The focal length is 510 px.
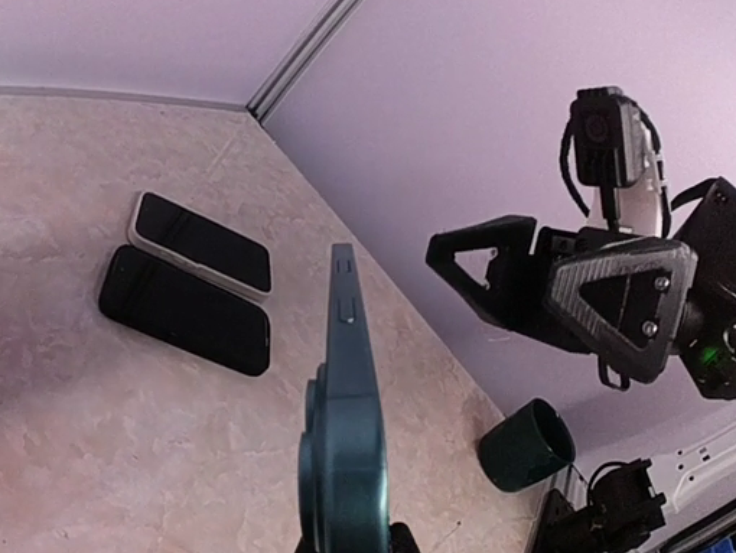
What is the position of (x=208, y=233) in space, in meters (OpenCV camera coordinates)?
(-0.153, -0.042, 0.473)

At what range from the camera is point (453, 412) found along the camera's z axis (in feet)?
1.940

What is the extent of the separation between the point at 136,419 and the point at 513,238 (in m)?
0.259

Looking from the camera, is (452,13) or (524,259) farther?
(452,13)

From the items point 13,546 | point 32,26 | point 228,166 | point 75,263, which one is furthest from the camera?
point 228,166

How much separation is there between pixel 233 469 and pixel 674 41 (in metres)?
0.715

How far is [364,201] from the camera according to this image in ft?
2.619

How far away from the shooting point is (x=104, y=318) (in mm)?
341

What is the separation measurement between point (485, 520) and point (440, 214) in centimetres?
43.5

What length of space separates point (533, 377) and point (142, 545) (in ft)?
1.995

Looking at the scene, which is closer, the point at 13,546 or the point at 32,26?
the point at 13,546

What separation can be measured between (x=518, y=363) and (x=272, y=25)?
62.3cm

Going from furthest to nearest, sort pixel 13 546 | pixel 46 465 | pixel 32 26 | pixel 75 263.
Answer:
pixel 32 26 → pixel 75 263 → pixel 46 465 → pixel 13 546

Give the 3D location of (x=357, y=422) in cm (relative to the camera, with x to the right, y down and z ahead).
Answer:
(-0.1, 1.9, 6.4)

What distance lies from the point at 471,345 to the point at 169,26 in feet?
2.015

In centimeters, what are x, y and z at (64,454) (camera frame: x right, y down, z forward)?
(-18.0, 10.5, 25.3)

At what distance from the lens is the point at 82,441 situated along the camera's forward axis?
0.879ft

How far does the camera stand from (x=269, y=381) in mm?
420

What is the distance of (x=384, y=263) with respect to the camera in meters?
0.799

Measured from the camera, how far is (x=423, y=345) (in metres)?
0.650

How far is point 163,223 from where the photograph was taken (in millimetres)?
436

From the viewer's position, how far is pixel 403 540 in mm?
82

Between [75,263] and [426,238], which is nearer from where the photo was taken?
[75,263]
